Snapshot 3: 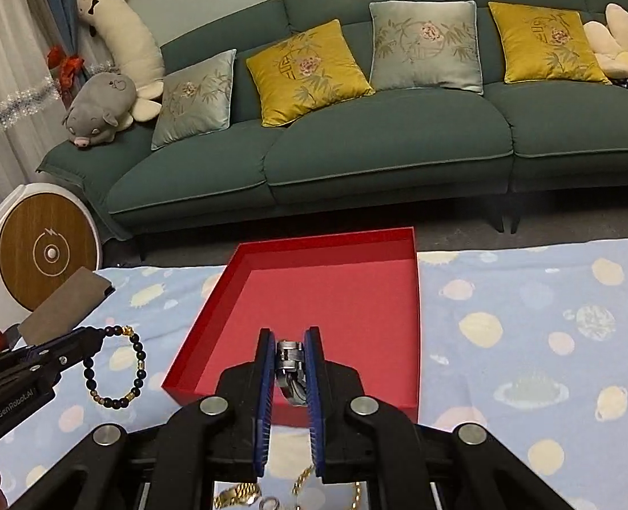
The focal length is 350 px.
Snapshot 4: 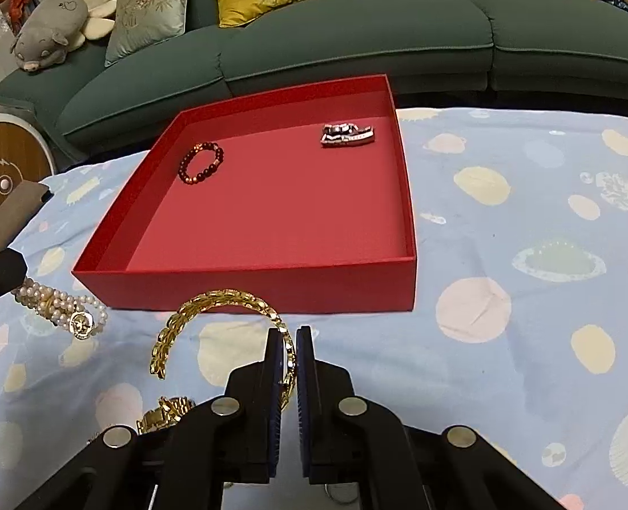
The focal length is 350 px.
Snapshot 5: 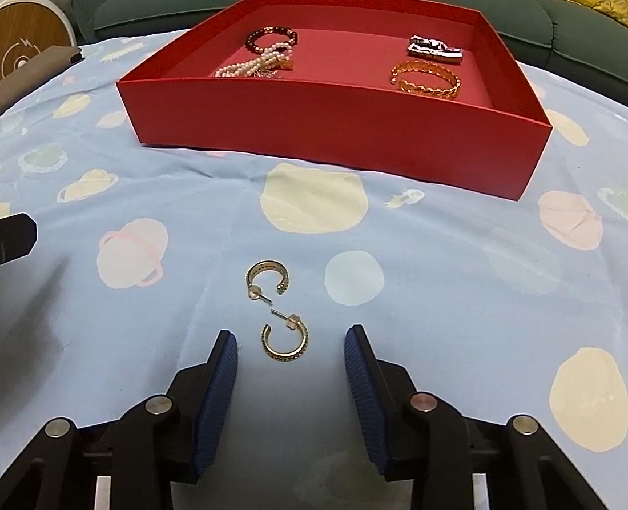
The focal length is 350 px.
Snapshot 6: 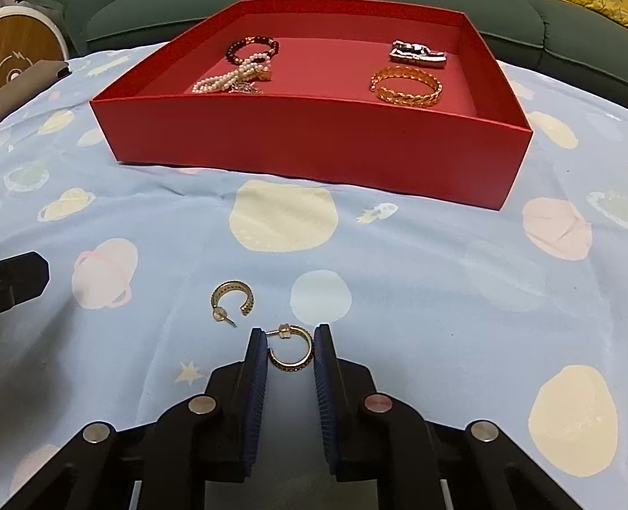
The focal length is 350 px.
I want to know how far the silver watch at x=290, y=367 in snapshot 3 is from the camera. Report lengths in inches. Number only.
4.6
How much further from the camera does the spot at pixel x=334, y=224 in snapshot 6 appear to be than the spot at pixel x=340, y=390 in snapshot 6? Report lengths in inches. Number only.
2.8
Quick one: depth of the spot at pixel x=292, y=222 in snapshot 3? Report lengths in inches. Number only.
54.5
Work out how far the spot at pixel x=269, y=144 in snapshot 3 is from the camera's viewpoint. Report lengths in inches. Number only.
41.4
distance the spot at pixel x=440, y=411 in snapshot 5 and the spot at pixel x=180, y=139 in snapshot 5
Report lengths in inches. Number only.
7.8
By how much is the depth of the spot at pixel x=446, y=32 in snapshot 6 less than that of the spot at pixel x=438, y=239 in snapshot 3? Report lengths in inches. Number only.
31.1
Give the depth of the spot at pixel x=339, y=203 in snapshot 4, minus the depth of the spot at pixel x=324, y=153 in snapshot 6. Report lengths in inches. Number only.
4.4
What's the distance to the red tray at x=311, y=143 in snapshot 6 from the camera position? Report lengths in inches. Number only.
6.3
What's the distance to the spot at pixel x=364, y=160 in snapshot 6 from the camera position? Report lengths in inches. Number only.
6.3
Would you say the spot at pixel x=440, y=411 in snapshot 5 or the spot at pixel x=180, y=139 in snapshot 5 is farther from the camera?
spot at pixel x=180, y=139 in snapshot 5
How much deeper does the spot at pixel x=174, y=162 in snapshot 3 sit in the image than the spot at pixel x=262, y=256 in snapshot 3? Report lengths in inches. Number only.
26.0
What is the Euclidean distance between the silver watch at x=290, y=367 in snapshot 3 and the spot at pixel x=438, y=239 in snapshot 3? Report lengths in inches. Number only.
41.0
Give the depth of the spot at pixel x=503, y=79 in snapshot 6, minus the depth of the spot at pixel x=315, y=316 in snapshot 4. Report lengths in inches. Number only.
-2.1
